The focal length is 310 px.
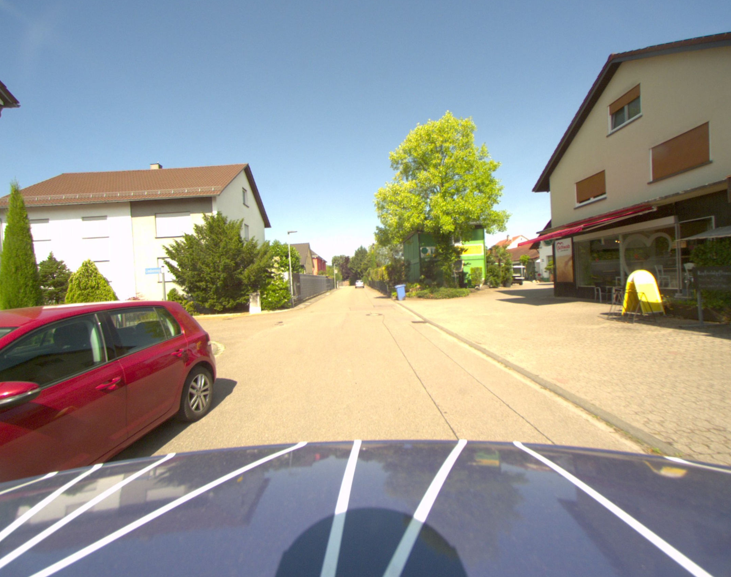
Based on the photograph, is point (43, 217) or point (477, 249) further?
point (477, 249)

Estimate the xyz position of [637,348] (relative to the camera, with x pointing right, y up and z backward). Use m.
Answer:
(5.78, -1.27, -6.79)

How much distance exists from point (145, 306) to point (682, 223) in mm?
24407

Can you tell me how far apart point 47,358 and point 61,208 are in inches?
928

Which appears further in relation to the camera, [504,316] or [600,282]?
[600,282]

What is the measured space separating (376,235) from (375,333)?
13212 millimetres

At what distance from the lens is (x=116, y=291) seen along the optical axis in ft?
61.6

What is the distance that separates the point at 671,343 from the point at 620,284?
861cm

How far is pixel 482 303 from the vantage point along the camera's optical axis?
18756 millimetres

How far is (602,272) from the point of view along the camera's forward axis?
51.2ft

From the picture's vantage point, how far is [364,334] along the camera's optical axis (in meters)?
9.63

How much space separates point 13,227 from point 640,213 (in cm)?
1610

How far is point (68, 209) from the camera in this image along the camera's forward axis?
18556 millimetres

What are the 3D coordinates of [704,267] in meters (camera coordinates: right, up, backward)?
(8.94, 0.56, -8.43)

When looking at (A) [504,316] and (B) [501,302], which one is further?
(B) [501,302]

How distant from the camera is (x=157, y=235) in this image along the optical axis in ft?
61.8

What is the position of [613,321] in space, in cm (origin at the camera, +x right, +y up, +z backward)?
(794, -106, -1019)

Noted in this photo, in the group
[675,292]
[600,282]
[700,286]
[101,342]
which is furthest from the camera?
[600,282]

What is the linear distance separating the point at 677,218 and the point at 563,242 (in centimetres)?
374

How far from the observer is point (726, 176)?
9.16 m

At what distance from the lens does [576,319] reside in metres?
10.9

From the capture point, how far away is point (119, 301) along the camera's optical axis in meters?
18.8

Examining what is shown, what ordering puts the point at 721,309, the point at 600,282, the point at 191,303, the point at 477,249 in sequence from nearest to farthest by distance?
the point at 721,309
the point at 600,282
the point at 191,303
the point at 477,249
